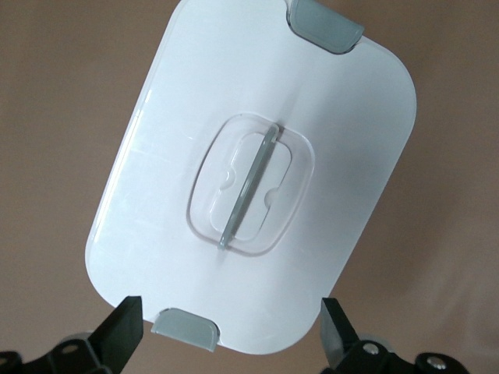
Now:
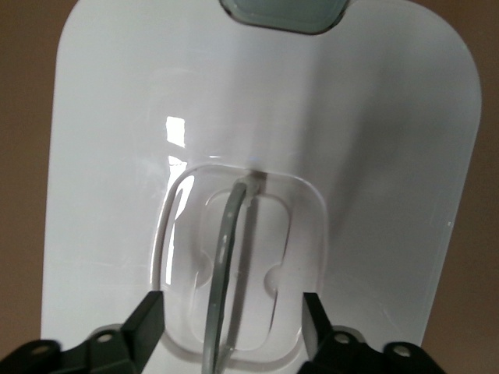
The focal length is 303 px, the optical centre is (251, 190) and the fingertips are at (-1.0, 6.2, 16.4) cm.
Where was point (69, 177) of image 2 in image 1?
[159, 96]
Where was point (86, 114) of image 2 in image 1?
[182, 59]
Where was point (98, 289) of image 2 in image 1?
[155, 175]
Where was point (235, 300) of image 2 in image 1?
[243, 204]
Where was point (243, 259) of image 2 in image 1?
[256, 178]
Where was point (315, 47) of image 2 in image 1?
[333, 62]
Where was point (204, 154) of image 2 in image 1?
[250, 107]
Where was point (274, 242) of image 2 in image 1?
[277, 173]
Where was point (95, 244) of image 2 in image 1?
[162, 144]
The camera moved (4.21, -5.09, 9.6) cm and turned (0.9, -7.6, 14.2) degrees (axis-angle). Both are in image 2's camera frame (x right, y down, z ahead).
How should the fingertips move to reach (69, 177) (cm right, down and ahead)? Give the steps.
Match in image 1: (159, 96)
Lens distortion: small
Corrected for the turn = (159, 96) rotated by (-0.9, 7.6, -14.2) degrees = (183, 124)
Parallax in x = 183 - 69 = 114 px
Pixels from centre = 183 - 251 = -68 px
Depth = (focal length · move right - pixels from centre · move ahead) / parallax = (303 · 4.21 - (-68) · 9.6) / 114 = (1275.63 - (-652.8)) / 114 = 1928.43 / 114 = 16.9 cm
Right of the camera ≈ -10.3 cm
Down from the camera ≈ -0.7 cm
Offset = (right, down, depth) - fingertips = (-10.3, -0.7, 16.9) - (-1.0, 6.2, 16.4) = (-9.3, -6.9, 0.5) cm
Between the fingers? no
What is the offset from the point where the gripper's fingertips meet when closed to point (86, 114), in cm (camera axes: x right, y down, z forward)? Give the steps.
Match in image 1: (182, 59)
Lens distortion: small
Corrected for the turn = (182, 59) rotated by (-0.9, 7.6, -14.2) degrees = (195, 83)
Parallax in x = 195 - 86 = 109 px
Pixels from centre = 195 - 251 = -56 px
Depth = (focal length · move right - pixels from centre · move ahead) / parallax = (303 · 4.21 - (-56) · 9.6) / 109 = (1275.63 - (-537.6)) / 109 = 1813.23 / 109 = 16.6 cm
Right of the camera = (x - centre x) · depth / focal length = (86 - 251) · 16.6 / 303 = -9.0 cm
Down from the camera = (y - centre y) · depth / focal length = (114 - 190) · 16.6 / 303 = -4.2 cm
Offset = (right, down, depth) - fingertips = (-9.0, -4.2, 16.6) - (-1.0, 6.2, 16.4) = (-8.0, -10.4, 0.2) cm
Between the fingers? no
